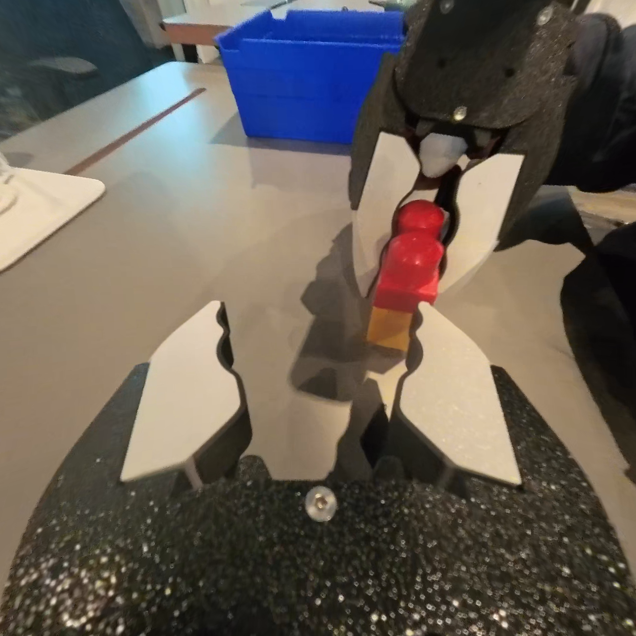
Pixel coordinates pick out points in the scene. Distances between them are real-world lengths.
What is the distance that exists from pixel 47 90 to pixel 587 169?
107.9 cm

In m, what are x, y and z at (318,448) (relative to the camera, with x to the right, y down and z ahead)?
(0.000, 0.076, 0.156)

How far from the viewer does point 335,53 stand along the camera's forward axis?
29.3cm

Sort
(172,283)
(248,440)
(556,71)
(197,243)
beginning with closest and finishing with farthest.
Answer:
(248,440) → (556,71) → (172,283) → (197,243)

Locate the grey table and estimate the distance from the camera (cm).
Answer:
(172, 240), 26.2 cm

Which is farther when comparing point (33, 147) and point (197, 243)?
point (33, 147)

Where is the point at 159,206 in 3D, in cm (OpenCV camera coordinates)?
(-17.5, -12.4, 29.6)

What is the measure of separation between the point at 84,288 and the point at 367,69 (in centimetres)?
36.7

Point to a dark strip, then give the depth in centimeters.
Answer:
(137, 131), 40.8 centimeters

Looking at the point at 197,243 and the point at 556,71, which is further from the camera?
the point at 197,243

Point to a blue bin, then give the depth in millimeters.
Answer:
(309,86), 325 millimeters

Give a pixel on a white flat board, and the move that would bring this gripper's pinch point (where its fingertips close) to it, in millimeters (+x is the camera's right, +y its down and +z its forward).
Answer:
(41, 206), offset (-300, -112, 145)

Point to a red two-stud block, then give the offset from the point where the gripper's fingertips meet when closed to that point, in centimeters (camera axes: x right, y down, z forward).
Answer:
[407, 272], offset (4.5, -1.4, -0.9)

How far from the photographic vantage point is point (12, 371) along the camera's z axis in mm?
183

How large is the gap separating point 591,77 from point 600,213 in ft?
2.049

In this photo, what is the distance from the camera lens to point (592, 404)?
0.556 ft

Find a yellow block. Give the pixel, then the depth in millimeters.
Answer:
(389, 327), 169 millimeters

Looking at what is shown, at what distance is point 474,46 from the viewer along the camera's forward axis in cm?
12.1

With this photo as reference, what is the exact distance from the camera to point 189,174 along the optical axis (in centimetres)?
33.5

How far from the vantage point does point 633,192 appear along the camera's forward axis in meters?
0.709

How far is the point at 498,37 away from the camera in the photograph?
0.388 ft

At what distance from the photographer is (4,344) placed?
0.641 ft
